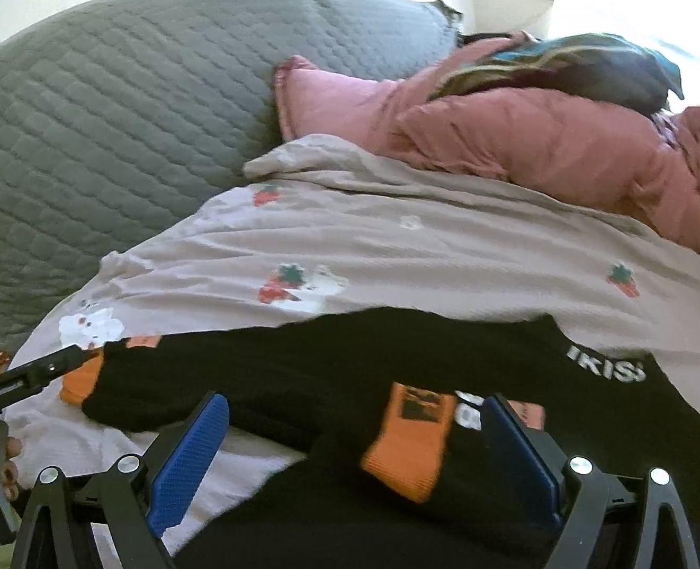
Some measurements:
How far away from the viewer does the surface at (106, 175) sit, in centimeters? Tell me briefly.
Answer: Roughly 44.5 centimetres from the viewpoint.
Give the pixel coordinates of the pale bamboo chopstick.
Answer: There isn't a pale bamboo chopstick in this view.
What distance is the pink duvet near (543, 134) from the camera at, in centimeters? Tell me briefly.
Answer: Its depth is about 39.3 centimetres.
